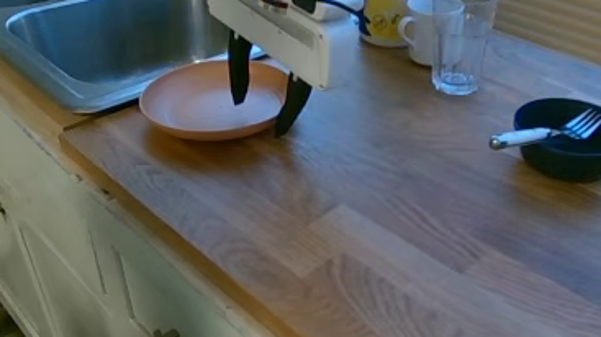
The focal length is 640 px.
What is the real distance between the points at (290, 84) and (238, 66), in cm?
8.7
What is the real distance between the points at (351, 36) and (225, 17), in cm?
16.7
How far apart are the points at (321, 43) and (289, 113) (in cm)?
11.4
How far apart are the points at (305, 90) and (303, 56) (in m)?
0.053
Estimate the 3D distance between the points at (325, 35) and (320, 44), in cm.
1.6
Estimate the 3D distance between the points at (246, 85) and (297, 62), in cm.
12.8
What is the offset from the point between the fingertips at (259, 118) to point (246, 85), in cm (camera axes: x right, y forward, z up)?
-1.7, 0.7, 3.9
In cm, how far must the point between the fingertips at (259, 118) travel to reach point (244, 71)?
5.8
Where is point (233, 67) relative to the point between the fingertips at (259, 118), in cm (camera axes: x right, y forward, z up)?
-2.9, -1.2, 5.9
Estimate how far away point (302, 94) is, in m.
0.697
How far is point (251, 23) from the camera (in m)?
0.694
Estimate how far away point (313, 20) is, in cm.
61.9
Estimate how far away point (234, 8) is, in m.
0.706
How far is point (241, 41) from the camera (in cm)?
72.6
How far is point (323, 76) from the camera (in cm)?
63.9
